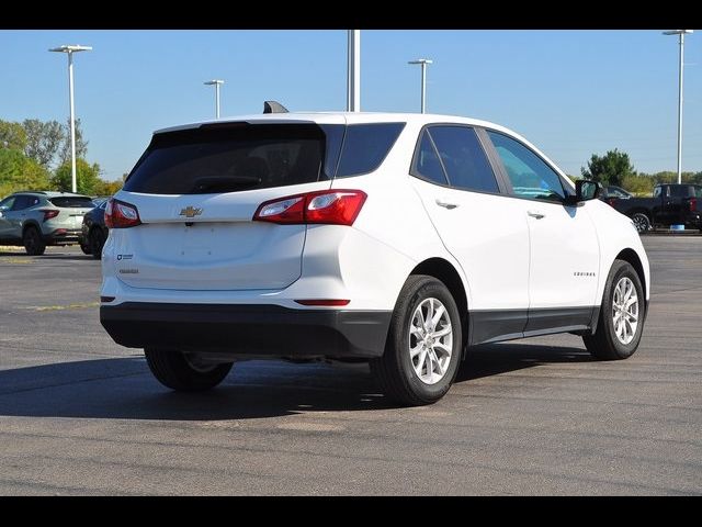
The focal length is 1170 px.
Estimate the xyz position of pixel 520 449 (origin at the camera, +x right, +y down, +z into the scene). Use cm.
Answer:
(84, 93, 584)

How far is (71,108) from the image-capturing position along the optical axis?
2331 inches

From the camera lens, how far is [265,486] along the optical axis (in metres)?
5.11

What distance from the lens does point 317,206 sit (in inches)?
259

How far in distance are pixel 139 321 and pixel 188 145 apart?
3.69 feet

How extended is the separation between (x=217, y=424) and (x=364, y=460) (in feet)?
4.46

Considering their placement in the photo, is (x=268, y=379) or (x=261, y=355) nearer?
(x=261, y=355)

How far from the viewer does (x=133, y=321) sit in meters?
7.02

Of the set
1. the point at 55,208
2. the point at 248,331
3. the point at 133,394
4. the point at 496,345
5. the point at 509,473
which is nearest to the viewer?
the point at 509,473

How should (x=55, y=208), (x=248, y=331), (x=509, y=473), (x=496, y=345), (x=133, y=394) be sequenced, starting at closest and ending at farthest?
(x=509, y=473)
(x=248, y=331)
(x=133, y=394)
(x=496, y=345)
(x=55, y=208)

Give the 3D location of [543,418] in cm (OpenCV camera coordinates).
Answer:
(110, 89, 669)

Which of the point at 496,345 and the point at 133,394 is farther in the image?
the point at 496,345

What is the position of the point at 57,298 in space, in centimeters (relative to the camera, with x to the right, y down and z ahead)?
(-404, 48, 1612)

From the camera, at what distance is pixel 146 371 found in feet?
29.5

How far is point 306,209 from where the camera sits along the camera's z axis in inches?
259

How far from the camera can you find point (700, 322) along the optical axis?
1200 cm

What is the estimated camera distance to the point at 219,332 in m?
6.68

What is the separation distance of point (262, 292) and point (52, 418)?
1.52 m

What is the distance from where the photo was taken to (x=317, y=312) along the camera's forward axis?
256 inches

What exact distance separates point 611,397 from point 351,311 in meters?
1.93

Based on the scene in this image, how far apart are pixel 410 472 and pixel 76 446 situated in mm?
1857

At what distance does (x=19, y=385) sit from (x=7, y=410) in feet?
3.25

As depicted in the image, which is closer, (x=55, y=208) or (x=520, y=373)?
(x=520, y=373)
